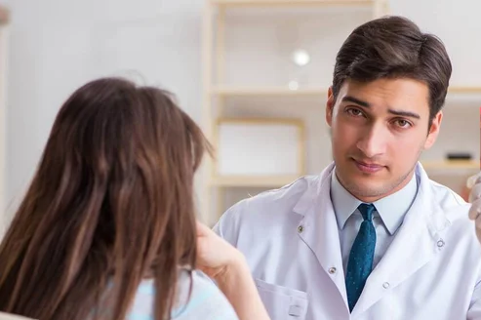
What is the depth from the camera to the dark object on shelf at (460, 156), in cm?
372.5
